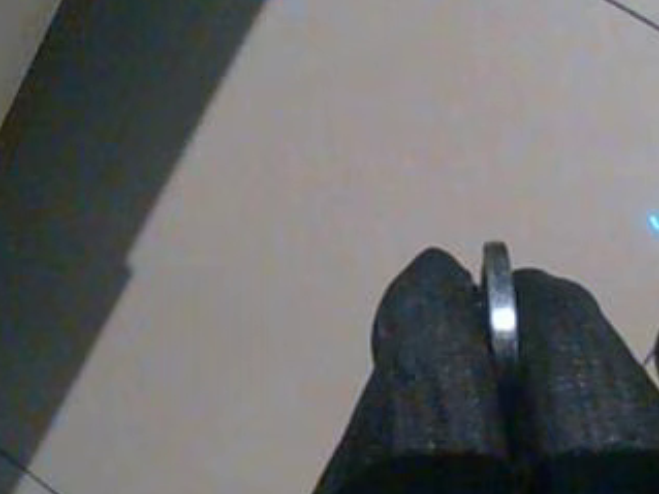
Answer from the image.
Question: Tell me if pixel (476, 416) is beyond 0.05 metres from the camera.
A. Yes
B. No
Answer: A

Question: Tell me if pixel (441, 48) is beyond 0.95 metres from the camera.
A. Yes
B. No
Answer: B

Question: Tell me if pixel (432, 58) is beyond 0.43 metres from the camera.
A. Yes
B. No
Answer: A

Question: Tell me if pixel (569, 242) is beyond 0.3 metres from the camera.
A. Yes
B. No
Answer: A

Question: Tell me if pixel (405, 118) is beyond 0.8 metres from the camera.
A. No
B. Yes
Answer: A

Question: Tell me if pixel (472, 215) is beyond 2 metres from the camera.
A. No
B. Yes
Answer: A

